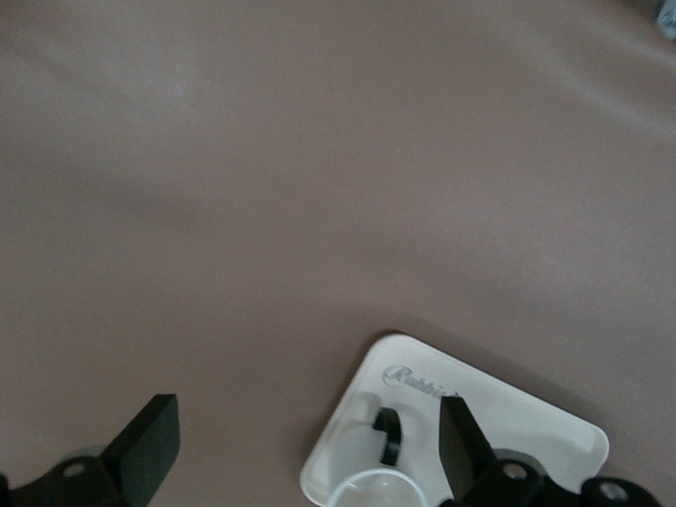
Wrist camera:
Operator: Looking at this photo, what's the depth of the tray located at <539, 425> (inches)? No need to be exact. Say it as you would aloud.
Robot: Twenty inches.
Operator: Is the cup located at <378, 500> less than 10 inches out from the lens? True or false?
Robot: False.
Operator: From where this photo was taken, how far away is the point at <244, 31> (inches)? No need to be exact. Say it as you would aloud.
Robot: Sixteen inches.
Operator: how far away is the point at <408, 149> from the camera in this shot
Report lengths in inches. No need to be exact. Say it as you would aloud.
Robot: Seventeen inches.
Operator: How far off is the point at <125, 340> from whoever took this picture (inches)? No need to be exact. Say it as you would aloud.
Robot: Eighteen inches.
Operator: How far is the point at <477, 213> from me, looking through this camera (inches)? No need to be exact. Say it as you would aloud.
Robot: Eighteen inches.
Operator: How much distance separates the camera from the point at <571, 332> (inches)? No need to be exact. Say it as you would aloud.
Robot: Nineteen inches.
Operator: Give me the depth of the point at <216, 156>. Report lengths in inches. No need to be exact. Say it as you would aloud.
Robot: Seventeen inches.
